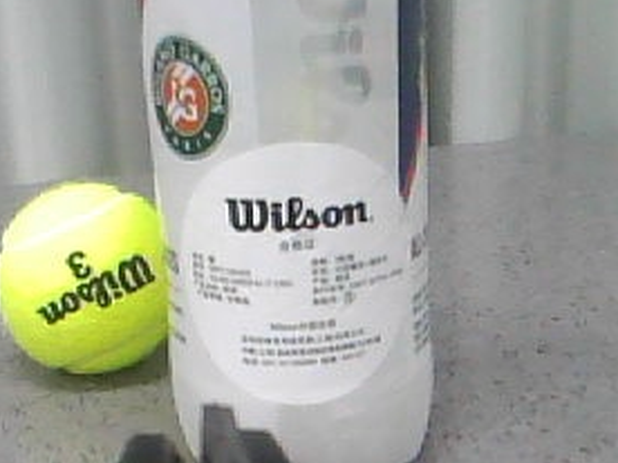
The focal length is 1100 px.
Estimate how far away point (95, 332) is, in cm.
36.7
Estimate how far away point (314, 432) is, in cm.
28.7
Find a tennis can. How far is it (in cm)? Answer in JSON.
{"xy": [294, 148], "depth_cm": 26.4}
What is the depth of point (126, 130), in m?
0.68
